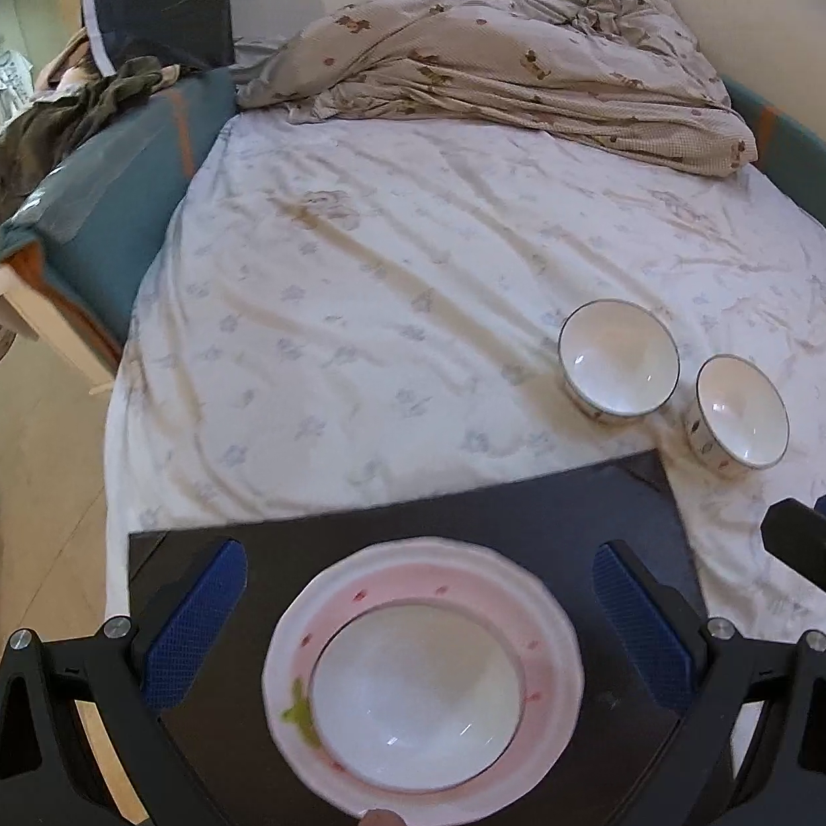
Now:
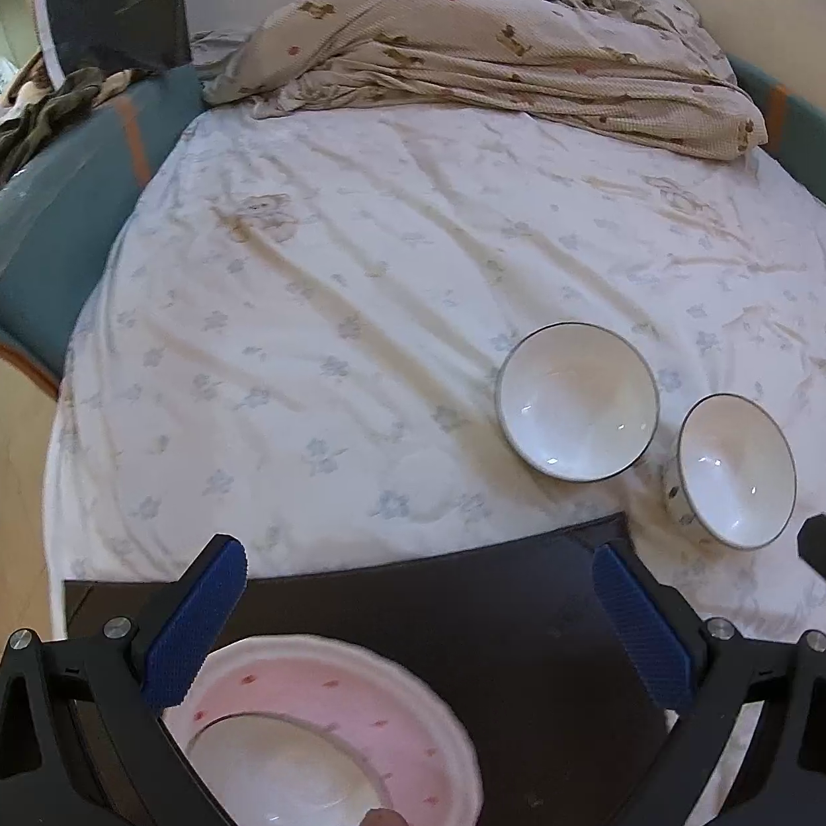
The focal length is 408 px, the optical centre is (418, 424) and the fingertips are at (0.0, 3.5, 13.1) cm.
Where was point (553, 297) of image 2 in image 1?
[589, 285]
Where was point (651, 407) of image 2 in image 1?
[673, 364]
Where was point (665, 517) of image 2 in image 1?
[689, 452]
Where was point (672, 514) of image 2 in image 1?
[694, 447]
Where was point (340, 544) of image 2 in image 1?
[433, 473]
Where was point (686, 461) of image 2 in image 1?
[703, 401]
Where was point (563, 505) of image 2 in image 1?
[609, 442]
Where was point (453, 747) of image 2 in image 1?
[557, 636]
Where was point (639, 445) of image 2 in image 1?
[664, 393]
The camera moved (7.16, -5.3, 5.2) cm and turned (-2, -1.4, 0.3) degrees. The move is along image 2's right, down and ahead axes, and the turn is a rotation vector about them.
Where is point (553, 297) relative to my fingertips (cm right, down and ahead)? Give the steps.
In image 1: (589, 285)
Lens distortion: too large to triangulate
Depth by eye ≈ 32.6 cm
Right of the camera ≈ 11.6 cm
Down from the camera ≈ -10.9 cm
Offset = (right, down, depth) - fingertips = (11.6, -10.9, 32.6) - (0.0, 3.5, 13.1) = (11.6, -14.4, 19.5) cm
Between the fingers? no
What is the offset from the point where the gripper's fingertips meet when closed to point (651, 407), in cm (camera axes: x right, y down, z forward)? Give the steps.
In image 1: (673, 364)
Lens distortion: too large to triangulate
Depth by eye ≈ 23.7 cm
Right of the camera ≈ 15.4 cm
Down from the camera ≈ -1.2 cm
Offset = (right, down, depth) - fingertips = (15.4, -1.2, 23.7) - (0.0, 3.5, 13.1) = (15.4, -4.7, 10.6) cm
Between the fingers? no
